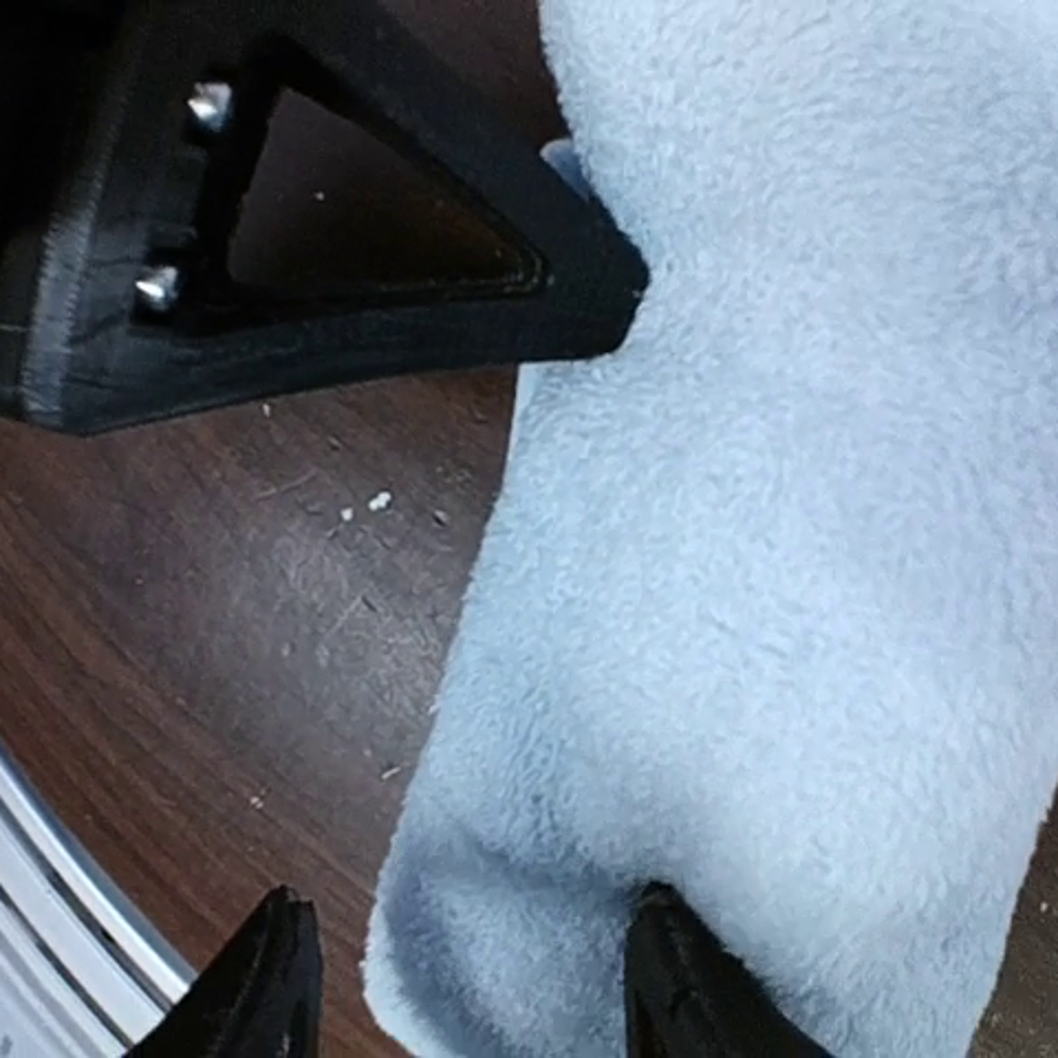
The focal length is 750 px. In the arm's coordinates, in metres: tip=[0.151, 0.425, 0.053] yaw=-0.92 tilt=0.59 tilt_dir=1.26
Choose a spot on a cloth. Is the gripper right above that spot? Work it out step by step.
Cloth: pixel (772, 655)
Spot straight below the gripper: (500, 889)
Error right in the picture ≈ 0.038 m
Error up in the picture ≈ 0.038 m
Picture right, in the arm's axes = (cos(yaw), sin(yaw)) = (cos(-0.92), sin(-0.92)) = (0.606, -0.796)
Picture up, in the arm's axes = (-sin(yaw), cos(yaw)) = (0.796, 0.606)
Move = error right * picture right + error up * picture up = 0.038 * (0.606, -0.796) + 0.038 * (0.796, 0.606) = (0.053, -0.007) m
New position = tip + move = (0.151, 0.425) + (0.053, -0.007) = (0.204, 0.418) m
Distance to move = sqrt(0.053^2 + (-0.007)^2) = 0.053 m
Lined up (within 0.02 m)? 0.053 >= 0.02, so no
